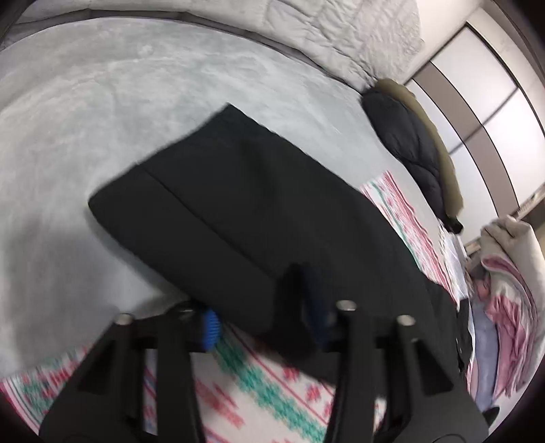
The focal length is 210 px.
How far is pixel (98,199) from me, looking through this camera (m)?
Somewhere near 0.079 metres.
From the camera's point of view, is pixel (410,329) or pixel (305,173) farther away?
That would be pixel (305,173).
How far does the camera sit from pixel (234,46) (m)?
Maybe 0.271 metres.
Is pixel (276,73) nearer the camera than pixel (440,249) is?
yes
